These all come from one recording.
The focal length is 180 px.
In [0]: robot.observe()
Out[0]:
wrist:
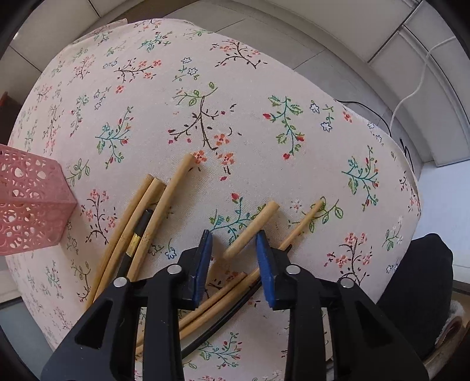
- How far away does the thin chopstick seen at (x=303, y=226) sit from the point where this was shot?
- Around 122 millimeters.
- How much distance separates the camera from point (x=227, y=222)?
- 125 millimeters, roughly.
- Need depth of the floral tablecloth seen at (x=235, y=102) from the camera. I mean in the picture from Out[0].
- I'd estimate 131 millimeters.
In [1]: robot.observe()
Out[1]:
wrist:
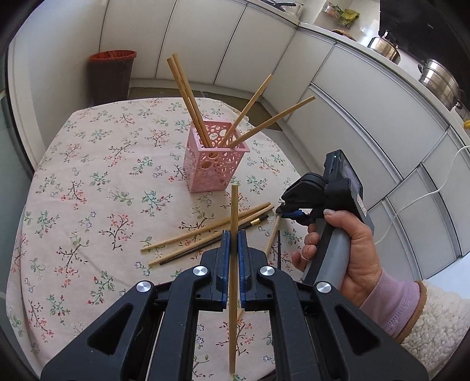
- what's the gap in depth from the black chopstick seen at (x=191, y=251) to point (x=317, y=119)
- Something like 629 millimeters.
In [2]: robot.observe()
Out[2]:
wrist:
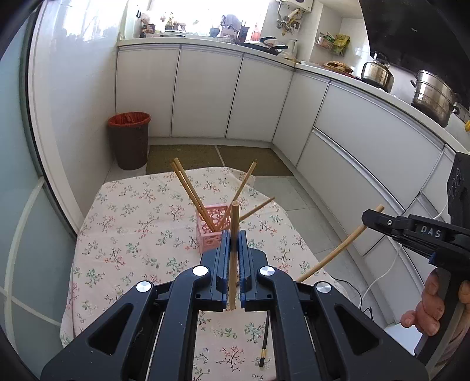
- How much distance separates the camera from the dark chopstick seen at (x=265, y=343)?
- 259 millimeters.
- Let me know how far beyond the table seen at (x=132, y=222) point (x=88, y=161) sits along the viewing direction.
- 204 millimeters more distance.
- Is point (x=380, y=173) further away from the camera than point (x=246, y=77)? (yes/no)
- no
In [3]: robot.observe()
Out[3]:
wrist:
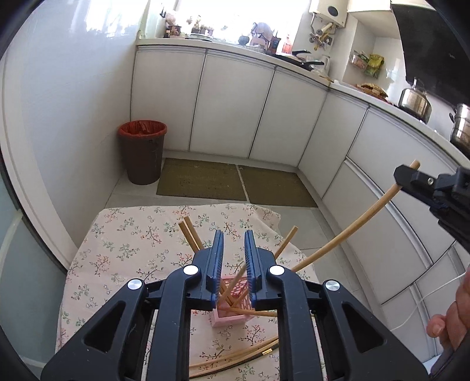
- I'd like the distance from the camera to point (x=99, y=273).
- Maybe 281 millimeters.
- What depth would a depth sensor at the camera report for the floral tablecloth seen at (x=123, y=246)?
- It's 353 millimeters away.
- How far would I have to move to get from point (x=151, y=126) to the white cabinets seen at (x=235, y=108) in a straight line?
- 505 millimeters
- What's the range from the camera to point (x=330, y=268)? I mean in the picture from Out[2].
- Point (x=330, y=268) sits about 720 millimeters away.
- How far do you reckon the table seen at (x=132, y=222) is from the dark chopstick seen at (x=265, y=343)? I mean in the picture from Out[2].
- Close to 423 millimeters.
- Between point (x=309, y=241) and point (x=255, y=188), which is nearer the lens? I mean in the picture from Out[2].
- Point (x=309, y=241), it seems.
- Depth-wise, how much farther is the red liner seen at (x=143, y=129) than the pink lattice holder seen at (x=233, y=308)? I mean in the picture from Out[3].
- I'd say 649 millimeters.
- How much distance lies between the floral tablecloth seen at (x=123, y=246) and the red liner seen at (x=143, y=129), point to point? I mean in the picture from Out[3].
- Roughly 769 millimeters.
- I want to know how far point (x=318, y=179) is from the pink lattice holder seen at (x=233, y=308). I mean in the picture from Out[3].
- About 1040 millimeters apart.
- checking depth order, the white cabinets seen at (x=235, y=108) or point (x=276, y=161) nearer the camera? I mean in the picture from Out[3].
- The white cabinets seen at (x=235, y=108), it seems.
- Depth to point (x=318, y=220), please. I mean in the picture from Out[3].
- Roughly 1021 millimeters.
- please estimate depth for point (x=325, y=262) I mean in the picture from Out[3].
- Roughly 772 millimeters.
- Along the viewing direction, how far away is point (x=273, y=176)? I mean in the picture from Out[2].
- That's 1215 millimeters.
